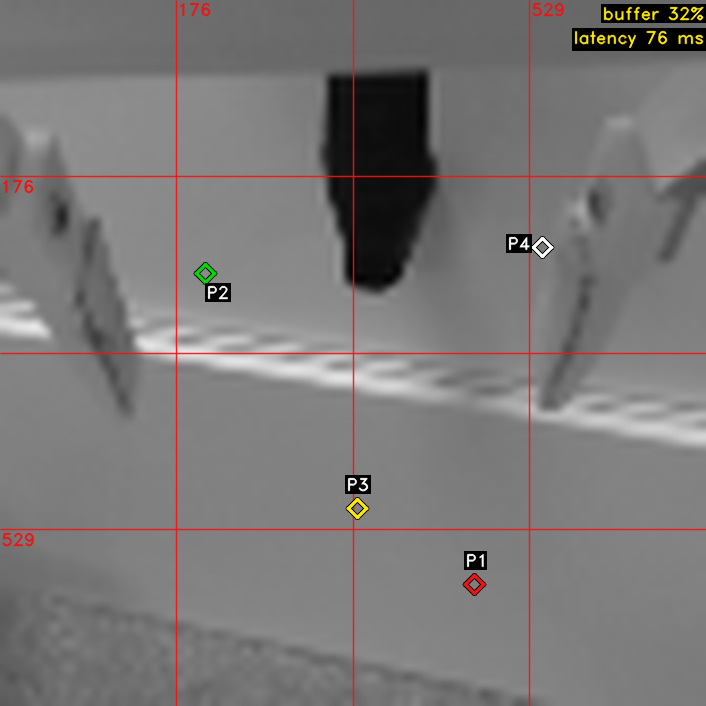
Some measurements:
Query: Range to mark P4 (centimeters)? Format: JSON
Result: {"estimate_cm": 33.8}
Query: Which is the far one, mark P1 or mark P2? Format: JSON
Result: {"estimate": "mark P1"}
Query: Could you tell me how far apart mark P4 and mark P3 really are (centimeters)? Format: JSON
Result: {"estimate_cm": 17.1}
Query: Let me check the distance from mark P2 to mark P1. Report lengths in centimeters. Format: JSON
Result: {"estimate_cm": 21.2}
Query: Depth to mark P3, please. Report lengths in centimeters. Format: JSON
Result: {"estimate_cm": 43.9}
